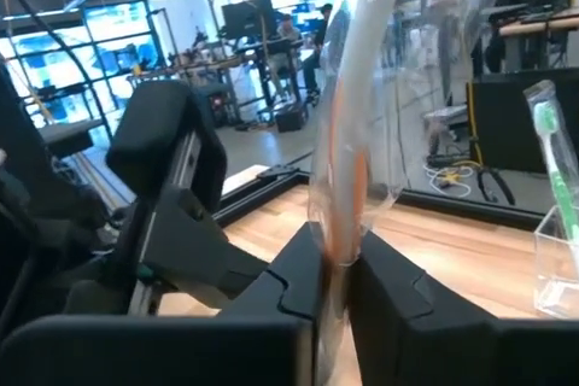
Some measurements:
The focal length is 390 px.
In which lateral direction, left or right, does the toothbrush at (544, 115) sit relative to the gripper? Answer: Right
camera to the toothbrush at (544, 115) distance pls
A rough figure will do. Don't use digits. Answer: Thirty-five centimetres
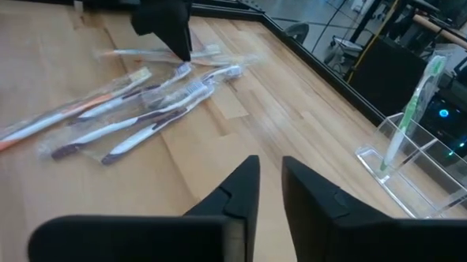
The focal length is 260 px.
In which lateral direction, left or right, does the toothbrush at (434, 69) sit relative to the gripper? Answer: Right
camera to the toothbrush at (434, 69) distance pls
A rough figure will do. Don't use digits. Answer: Thirty-seven centimetres
